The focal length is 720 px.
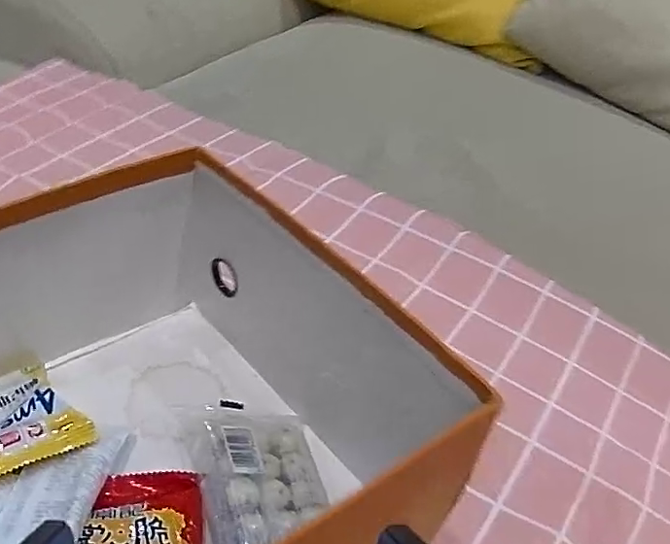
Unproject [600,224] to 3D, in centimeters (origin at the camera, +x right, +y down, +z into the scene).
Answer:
(23.3, -4.6, 60.9)

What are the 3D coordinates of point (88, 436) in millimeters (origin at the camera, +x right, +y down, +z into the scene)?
(-116, 77, 324)

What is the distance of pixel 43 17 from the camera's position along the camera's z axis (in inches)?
28.59

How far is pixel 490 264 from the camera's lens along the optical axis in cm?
53.2

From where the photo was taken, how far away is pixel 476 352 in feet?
1.51

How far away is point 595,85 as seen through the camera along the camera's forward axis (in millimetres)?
810

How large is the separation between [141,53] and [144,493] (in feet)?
1.85

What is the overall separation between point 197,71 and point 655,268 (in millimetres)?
518

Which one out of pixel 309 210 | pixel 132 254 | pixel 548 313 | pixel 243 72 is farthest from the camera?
pixel 243 72

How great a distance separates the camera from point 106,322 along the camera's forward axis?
0.41 meters

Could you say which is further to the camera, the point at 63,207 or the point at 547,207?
the point at 547,207

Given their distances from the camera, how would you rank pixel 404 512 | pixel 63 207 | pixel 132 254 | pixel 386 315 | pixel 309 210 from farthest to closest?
pixel 309 210, pixel 132 254, pixel 63 207, pixel 386 315, pixel 404 512

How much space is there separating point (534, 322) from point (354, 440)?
19.4cm

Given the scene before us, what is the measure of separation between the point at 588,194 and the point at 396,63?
284mm

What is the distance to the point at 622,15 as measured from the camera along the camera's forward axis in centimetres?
77.5

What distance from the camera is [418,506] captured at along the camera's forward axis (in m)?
0.27

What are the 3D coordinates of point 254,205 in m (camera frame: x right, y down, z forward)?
(-0.040, -0.033, 0.360)

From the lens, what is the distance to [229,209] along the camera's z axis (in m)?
0.38

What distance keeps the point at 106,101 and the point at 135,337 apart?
0.33 meters

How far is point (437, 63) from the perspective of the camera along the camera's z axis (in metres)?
0.82

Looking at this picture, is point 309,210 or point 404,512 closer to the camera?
point 404,512

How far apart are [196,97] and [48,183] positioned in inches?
9.05

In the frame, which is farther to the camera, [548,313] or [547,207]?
[547,207]
